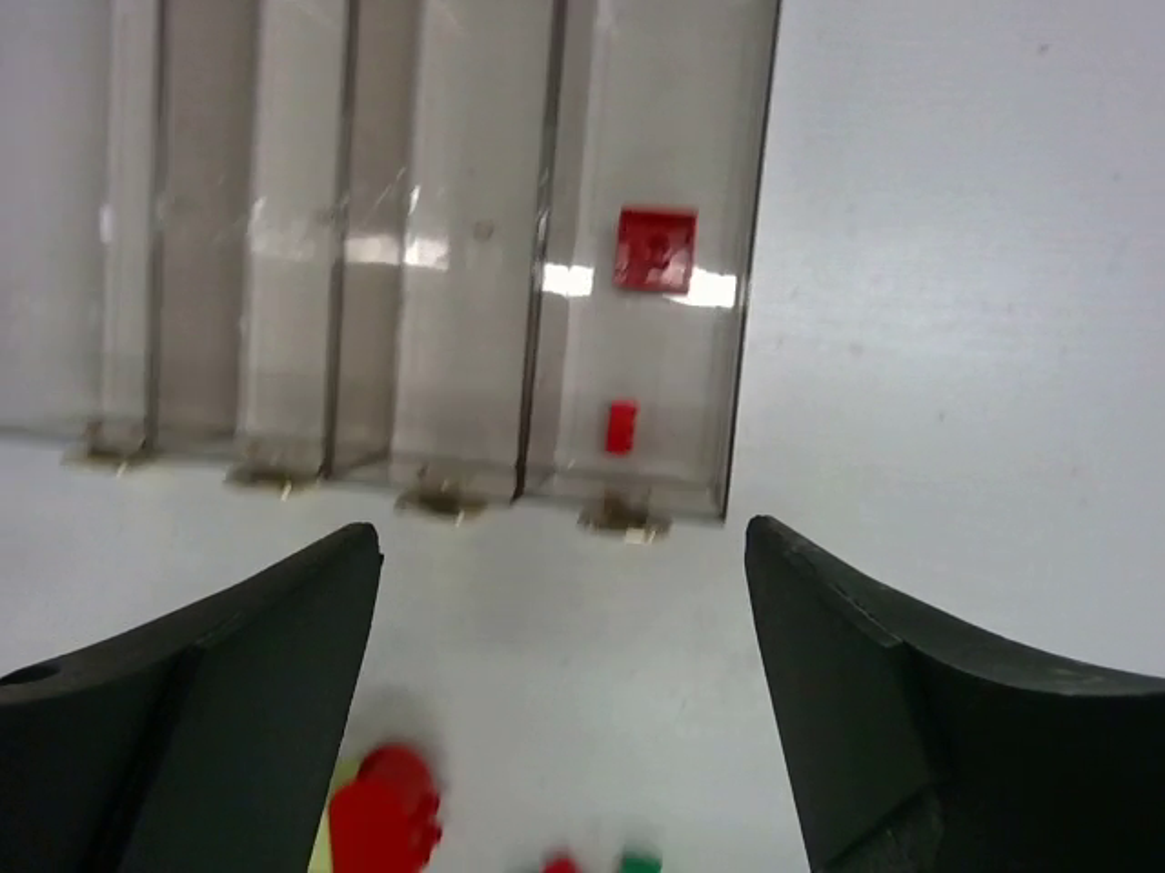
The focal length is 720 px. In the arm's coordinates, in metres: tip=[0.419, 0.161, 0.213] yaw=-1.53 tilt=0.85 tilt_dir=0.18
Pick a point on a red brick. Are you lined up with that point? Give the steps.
Red brick: pixel (386, 810)
Going straight down, the gripper lands at: (635, 468)
Gap right in the image ≈ -0.107 m
Gap up in the image ≈ -0.148 m
Image right, in the arm's axes = (cos(yaw), sin(yaw)) = (cos(-1.53), sin(-1.53)) = (0.041, -0.999)
Image up, in the arm's axes = (-sin(yaw), cos(yaw)) = (0.999, 0.041)
Move = gap right * image right + gap up * image up = -0.107 * (0.041, -0.999) + (-0.148) * (0.999, 0.041) = (-0.152, 0.101) m
Goal = tip + move = (0.419, 0.161) + (-0.152, 0.101) = (0.267, 0.262) m
Length of the move = sqrt((-0.152)^2 + 0.101^2) = 0.182 m
Lined up (within 0.02 m)? 0.182 >= 0.02, so no
